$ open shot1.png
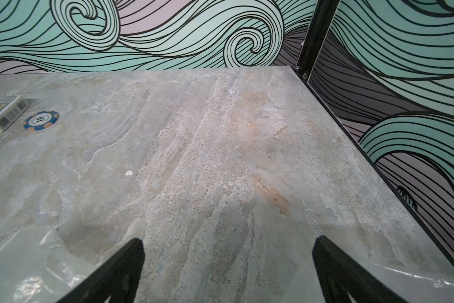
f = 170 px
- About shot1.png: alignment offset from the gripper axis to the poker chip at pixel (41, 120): Left 26.5 cm, then up 1.1 cm.
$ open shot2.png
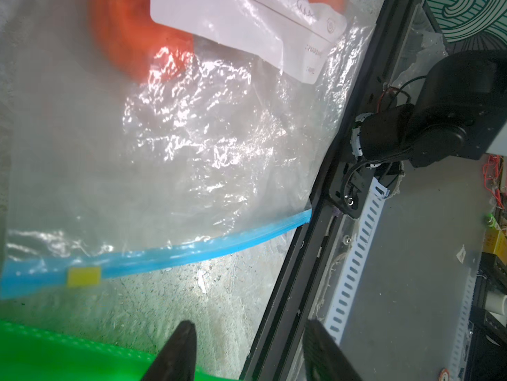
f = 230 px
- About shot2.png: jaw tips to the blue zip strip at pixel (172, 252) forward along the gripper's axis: 10.4 cm.
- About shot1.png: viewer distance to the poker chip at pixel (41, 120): 24.7 cm.
